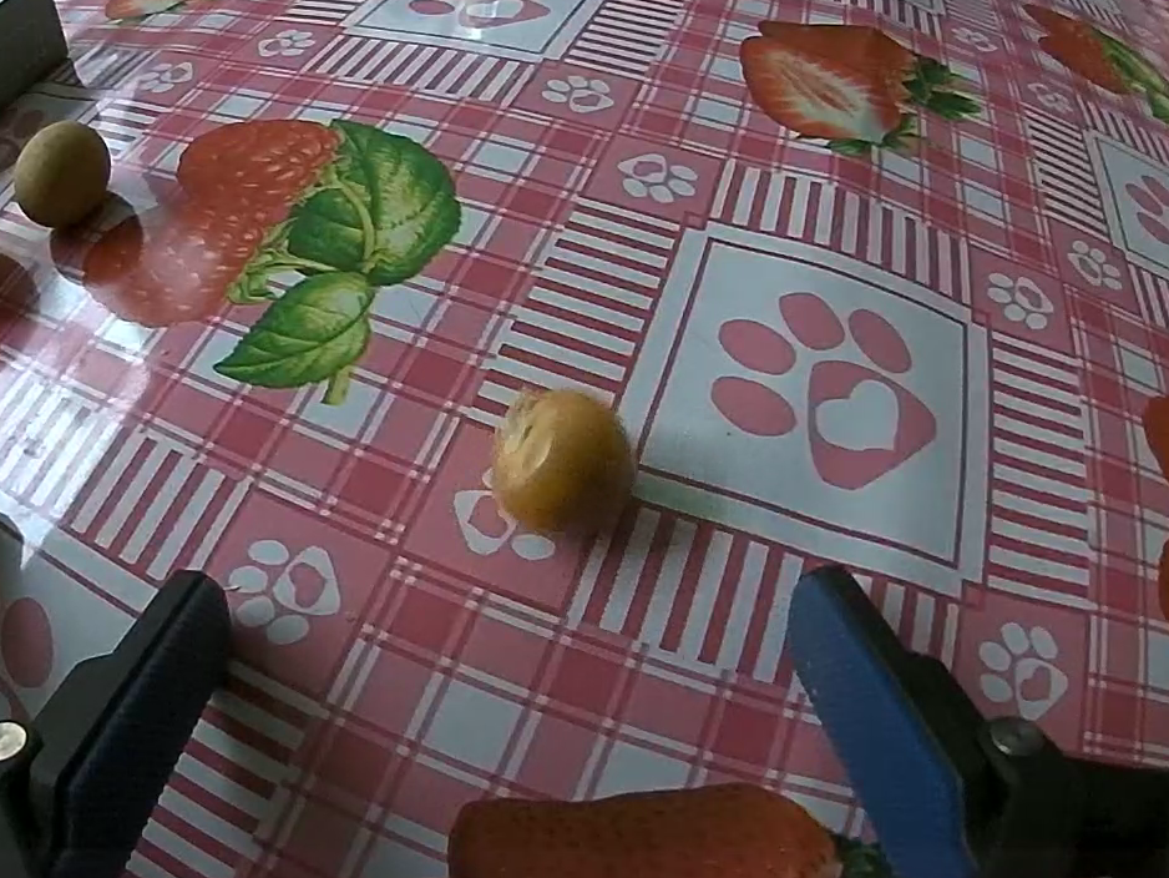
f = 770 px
Can I get the width of the yellowish fruit located at column 562, row 465?
a) 2.2 cm
b) 4.8 cm
=> a
How far does the yellowish fruit located at column 562, row 465 lie from the point of view of this shot?
a) 11.4 cm
b) 19.1 cm
c) 6.9 cm
=> a
